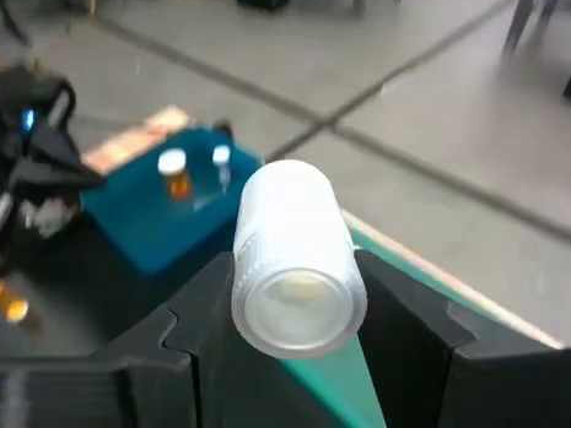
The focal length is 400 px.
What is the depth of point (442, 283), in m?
0.477
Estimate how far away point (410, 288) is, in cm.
8.1
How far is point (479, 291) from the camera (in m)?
1.404
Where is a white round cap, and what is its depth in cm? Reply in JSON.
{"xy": [173, 156], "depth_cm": 69.5}
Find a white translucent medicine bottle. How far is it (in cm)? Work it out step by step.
Position in the image: (299, 292)
Opposite edges: (234, 257), (353, 261)
Span in the image = √((353 - 234)² + (261 - 257)²) = 119 px
Real span ≈ 2.9 cm
Distance from the camera = focal length × real span / span in the image = 400 × 2.9 / 119 = 9.7 cm
